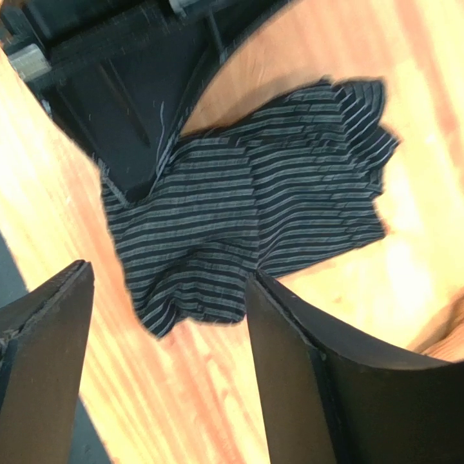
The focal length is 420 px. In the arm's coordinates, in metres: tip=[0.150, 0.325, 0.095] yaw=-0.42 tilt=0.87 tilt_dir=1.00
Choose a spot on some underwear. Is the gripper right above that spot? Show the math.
Underwear: pixel (258, 208)
Spot straight below the gripper: (146, 259)
Error right in the image ≈ 0.061 m
Error up in the image ≈ 0.027 m
Image right, in the arm's axes = (cos(yaw), sin(yaw)) = (cos(-0.42), sin(-0.42)) = (0.913, -0.408)
Image up, in the arm's axes = (-sin(yaw), cos(yaw)) = (0.408, 0.913)
Move = error right · image right + error up · image up = 0.061 · (0.913, -0.408) + 0.027 · (0.408, 0.913) = (0.067, 0.000) m
Goal = tip + move = (0.150, 0.325) + (0.067, 0.000) = (0.217, 0.325) m
Distance to move = √(0.067² + 0.000²) = 0.067 m
Lined up (within 0.02 m)? 0.067 ≥ 0.02, so no
